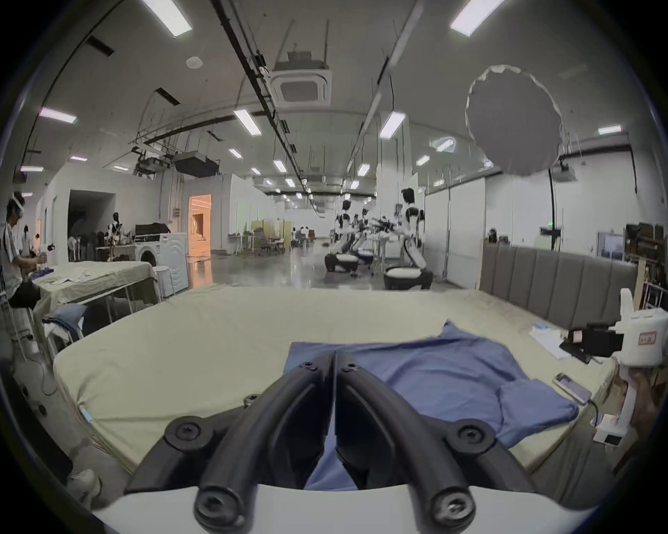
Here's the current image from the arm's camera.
The estimated depth of the point at (462, 341) from the camera is 0.544 m.
Of the point at (159, 269) and the point at (218, 339), the shallower in depth is the point at (218, 339).
In this image, the depth of the point at (190, 344) is roughly 0.482 m.
The point at (410, 280) appears at a camera distance of 2.631 m.
The camera sees the point at (225, 243) at a depth of 6.685 m.
The point at (375, 339) appears at a camera distance of 0.612 m.
